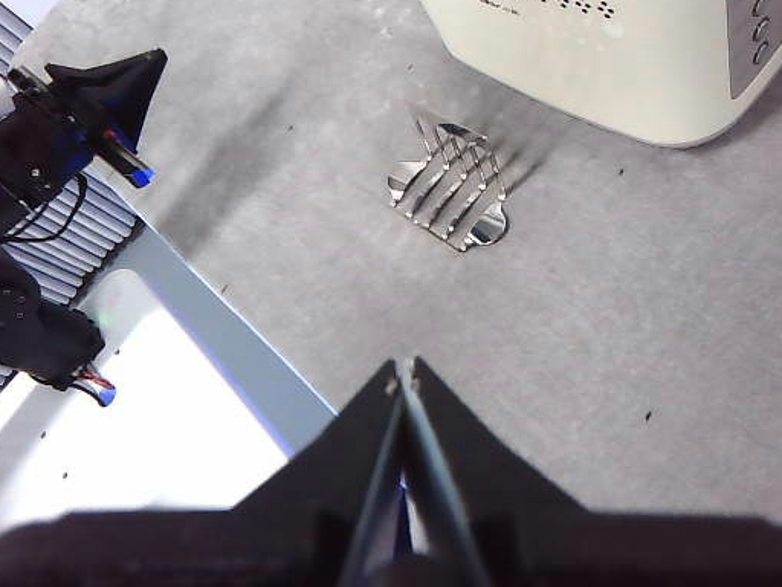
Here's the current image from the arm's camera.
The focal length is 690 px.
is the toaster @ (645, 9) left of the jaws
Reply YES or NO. NO.
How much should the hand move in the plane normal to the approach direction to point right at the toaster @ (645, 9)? 116mm to the right, then 56mm up.
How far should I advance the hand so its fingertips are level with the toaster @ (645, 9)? 250mm.
